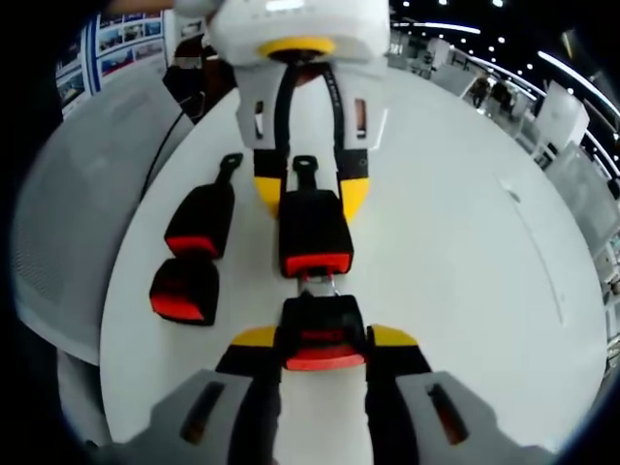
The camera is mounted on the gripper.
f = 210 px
Estimate how far from the lens the spot at x=356, y=112 is. (in metres)
Answer:
About 0.106 meters
Is the spot at x=320, y=83 nearer to the camera than the spot at x=379, y=116, or the other way round?
Answer:
The spot at x=379, y=116
How far is the spot at x=474, y=314 from where the picture was taken (metres)?
Answer:
About 0.134 meters
The spot at x=153, y=241: less than 0.07 meters from camera?
Answer:
No
In the actual world, the spot at x=153, y=241 is how far from the spot at x=320, y=83 (metres)?
Answer:
About 0.602 meters
What's the spatial distance between the spot at x=158, y=291 and the spot at x=190, y=349 (metres)?
Answer:
About 0.049 meters
Please tell me the depth of the spot at x=190, y=349 as seen from the camera. (in metres)
Answer:
About 0.113 meters
